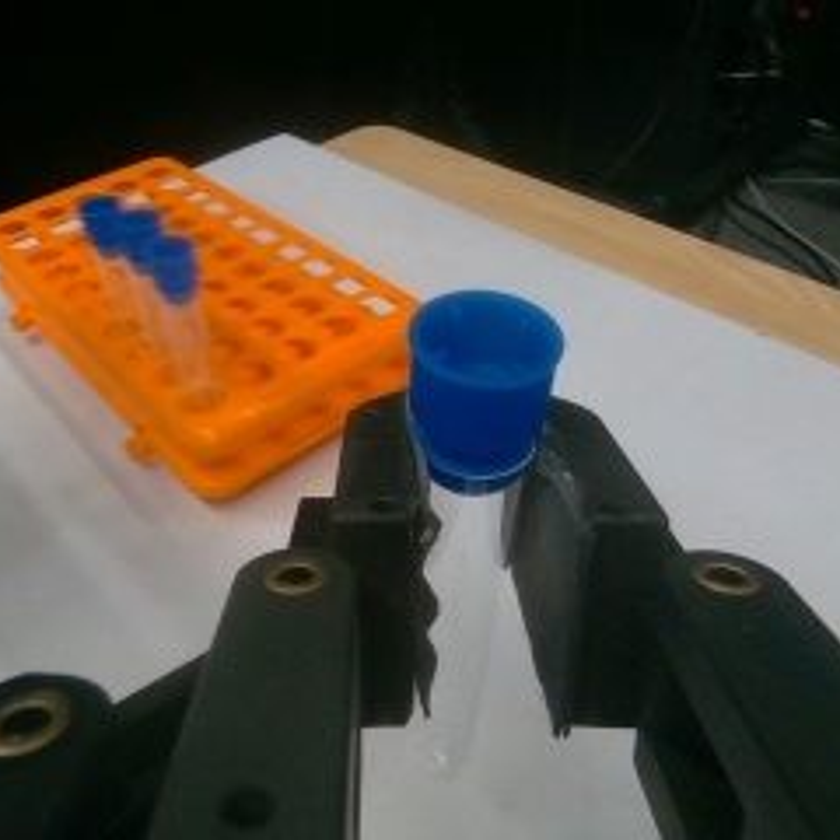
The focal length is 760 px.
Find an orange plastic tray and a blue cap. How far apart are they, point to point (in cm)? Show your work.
Orange plastic tray: at (306, 316), depth ≈ 33.4 cm
Blue cap: at (481, 334), depth ≈ 7.2 cm
Gap in the image plane ≈ 5.8 cm
Depth gap = 33.4 − 7.2 = 26.2 cm
Distance = √(gap in the image plane² + depth gap²) = √(5.8² + 26.2²) = 26.8 cm
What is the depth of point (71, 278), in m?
0.368
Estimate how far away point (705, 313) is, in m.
0.395
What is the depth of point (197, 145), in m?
1.225
